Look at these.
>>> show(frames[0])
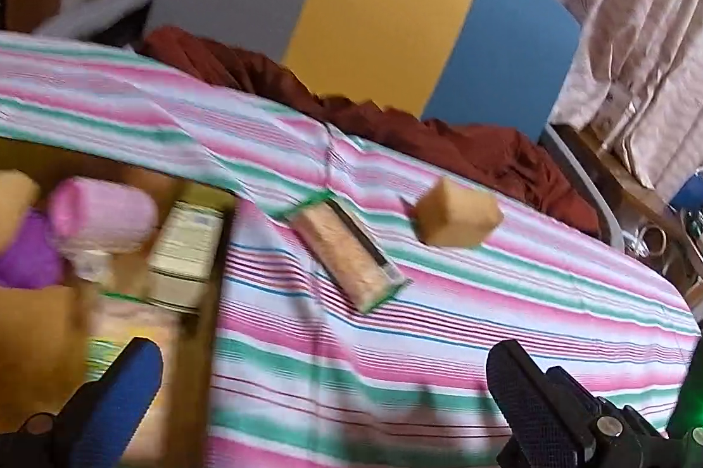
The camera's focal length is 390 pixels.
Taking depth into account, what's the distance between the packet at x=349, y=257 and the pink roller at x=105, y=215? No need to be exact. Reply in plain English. Close to 173 millimeters.
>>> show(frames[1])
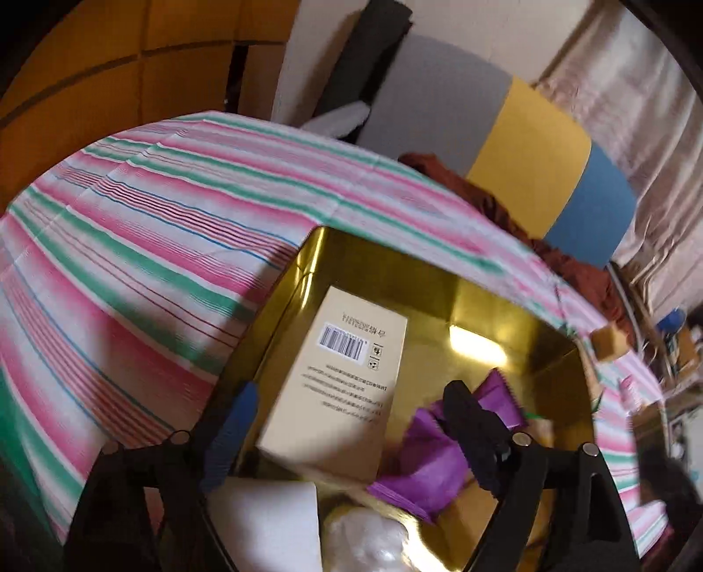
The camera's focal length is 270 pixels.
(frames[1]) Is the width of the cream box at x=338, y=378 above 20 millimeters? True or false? true
